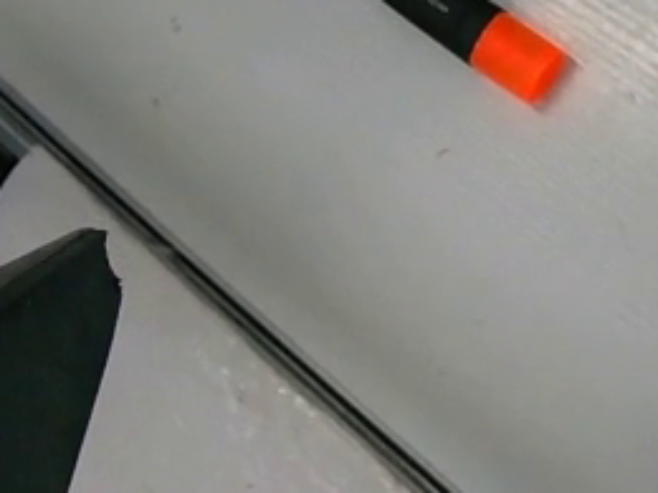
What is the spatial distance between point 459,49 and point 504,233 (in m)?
0.078

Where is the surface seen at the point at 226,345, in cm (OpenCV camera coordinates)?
(-4.6, 4.4, 46.8)

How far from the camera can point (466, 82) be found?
0.416m

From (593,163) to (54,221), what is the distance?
11.10 inches

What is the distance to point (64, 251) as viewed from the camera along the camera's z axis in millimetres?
137

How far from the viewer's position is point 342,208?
44.5 cm

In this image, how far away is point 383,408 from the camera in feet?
1.414

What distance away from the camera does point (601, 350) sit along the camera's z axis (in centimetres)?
38.2

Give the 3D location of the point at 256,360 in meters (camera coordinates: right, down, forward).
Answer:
(-0.031, 0.050, 0.460)

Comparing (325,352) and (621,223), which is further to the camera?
(325,352)

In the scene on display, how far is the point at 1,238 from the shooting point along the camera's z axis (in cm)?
54.6

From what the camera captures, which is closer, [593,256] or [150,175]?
[593,256]

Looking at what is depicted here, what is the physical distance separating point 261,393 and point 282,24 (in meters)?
0.170

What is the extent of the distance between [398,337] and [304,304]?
1.93 inches

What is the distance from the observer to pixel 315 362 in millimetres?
450

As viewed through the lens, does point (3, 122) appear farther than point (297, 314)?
Yes

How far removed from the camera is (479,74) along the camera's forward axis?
0.413 m

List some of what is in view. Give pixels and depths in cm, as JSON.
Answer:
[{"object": "metal rail", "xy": [259, 327], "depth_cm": 47.2}]
